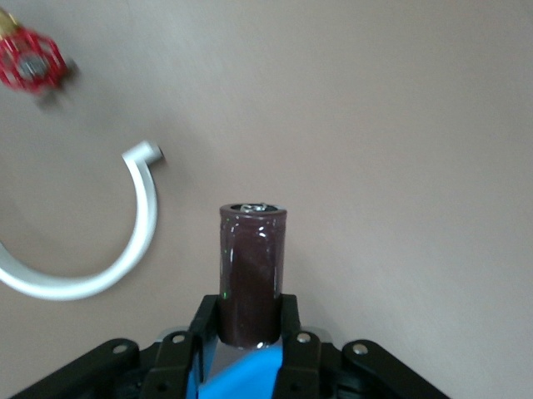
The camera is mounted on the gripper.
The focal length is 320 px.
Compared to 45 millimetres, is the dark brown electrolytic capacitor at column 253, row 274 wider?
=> No.
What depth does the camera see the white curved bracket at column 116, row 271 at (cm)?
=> About 28.5 centimetres.
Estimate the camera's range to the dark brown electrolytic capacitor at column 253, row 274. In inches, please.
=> About 5.4 inches.
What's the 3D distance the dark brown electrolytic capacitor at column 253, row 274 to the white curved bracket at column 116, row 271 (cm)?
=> About 19.8 centimetres.
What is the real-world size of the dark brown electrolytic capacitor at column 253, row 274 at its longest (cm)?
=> About 6.5 centimetres.
